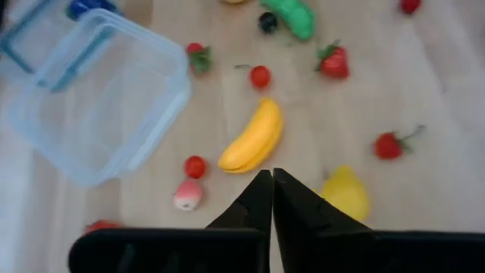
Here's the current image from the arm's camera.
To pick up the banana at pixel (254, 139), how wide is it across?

Approx. 3.7 centimetres

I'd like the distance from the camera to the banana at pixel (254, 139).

Approx. 24.8 centimetres

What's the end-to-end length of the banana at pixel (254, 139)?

Approx. 8.7 centimetres

